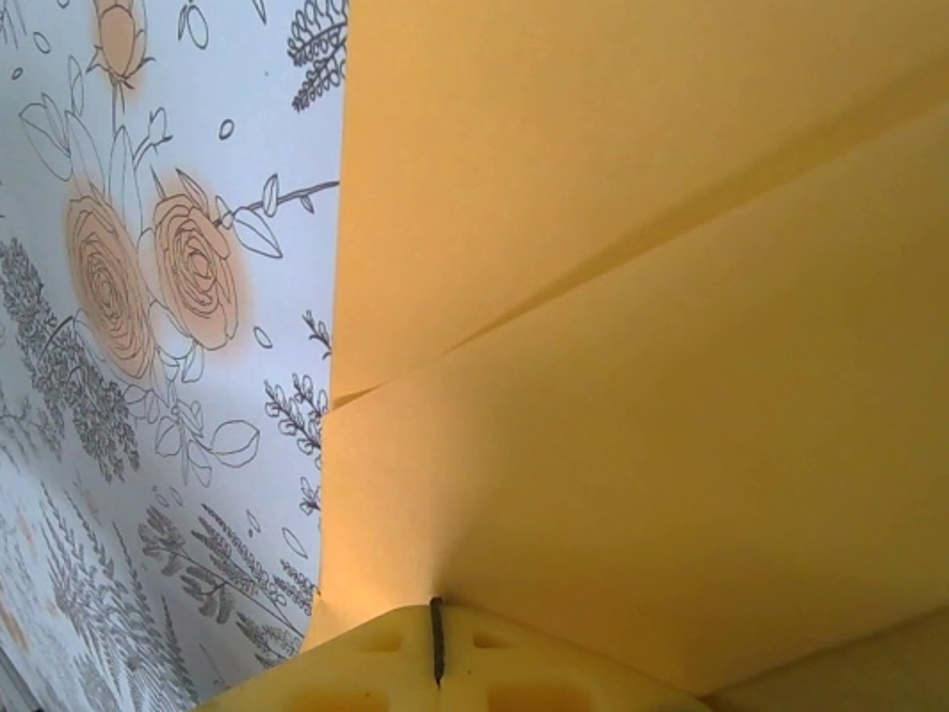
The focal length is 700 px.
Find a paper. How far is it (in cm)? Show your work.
Pixel: (709, 470)
Endpoints: (622, 267), (813, 651)
Size in pixels = sqrt((813 - 622)^2 + (651 - 267)^2) = 429 px
Actual size ≈ 3.7 cm
Distance from the camera = focal length * actual size / size in pixels = 700 * 3.7 / 429 = 6.0 cm
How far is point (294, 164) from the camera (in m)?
0.086
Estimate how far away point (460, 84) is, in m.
0.064
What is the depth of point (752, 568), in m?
0.061
